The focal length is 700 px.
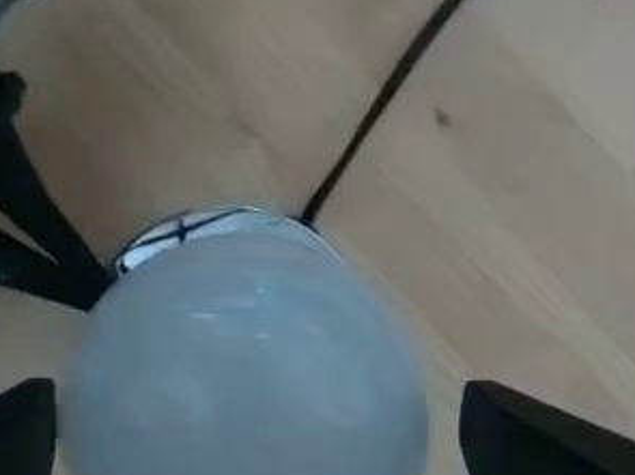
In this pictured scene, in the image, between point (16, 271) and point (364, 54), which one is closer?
point (16, 271)

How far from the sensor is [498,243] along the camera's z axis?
0.881 feet

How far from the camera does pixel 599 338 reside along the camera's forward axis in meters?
0.27

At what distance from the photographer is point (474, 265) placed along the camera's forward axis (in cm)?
26.7

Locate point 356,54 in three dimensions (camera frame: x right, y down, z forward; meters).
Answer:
(0.013, -0.067, 0.265)

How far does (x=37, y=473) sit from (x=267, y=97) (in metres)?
0.19

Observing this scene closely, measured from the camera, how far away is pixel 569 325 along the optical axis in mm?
270

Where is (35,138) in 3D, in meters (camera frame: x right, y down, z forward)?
(-0.103, -0.037, 0.243)

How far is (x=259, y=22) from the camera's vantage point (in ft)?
0.85

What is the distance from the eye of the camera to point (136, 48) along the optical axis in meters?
0.25

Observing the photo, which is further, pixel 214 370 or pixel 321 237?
pixel 321 237

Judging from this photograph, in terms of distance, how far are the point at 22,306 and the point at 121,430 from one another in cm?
15.2

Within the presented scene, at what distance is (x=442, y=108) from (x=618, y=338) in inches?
4.13

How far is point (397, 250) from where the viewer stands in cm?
26.3

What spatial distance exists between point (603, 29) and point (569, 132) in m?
0.04

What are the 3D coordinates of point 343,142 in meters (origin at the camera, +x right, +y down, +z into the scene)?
(0.008, -0.034, 0.262)

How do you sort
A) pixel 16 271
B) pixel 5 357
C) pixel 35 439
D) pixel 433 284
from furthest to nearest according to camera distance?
pixel 433 284, pixel 5 357, pixel 16 271, pixel 35 439

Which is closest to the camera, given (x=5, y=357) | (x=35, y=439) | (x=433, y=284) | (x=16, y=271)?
(x=35, y=439)

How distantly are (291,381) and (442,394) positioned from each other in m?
0.17

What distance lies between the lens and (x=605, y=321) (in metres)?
0.27

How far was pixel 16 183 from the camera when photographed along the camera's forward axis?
185mm

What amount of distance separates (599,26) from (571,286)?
0.10 metres

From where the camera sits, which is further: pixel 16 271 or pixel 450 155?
pixel 450 155
